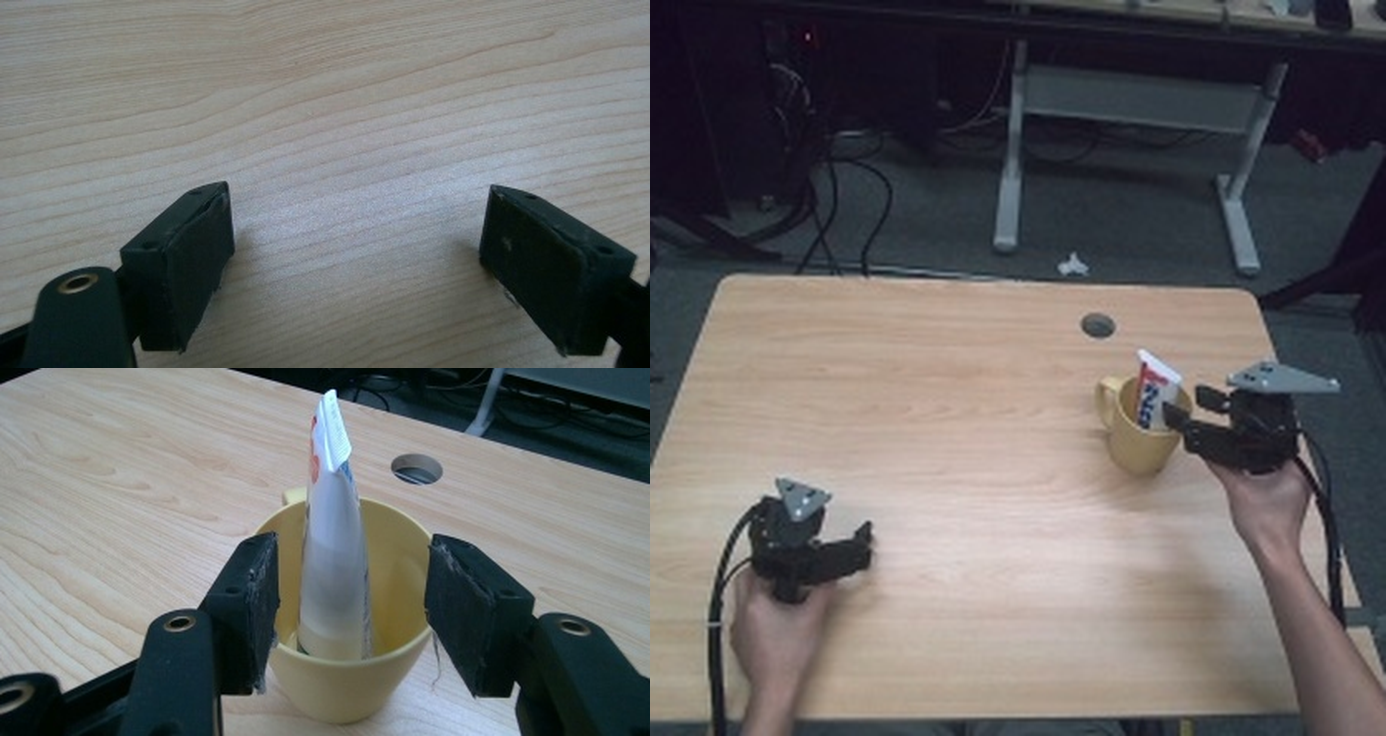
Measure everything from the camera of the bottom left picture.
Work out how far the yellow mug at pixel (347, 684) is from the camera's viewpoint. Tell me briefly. Estimated at 0.134 m.
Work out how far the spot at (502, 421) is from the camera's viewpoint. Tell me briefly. Estimated at 1.614 m.
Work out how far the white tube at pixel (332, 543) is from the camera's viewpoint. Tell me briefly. Estimated at 0.121 m.
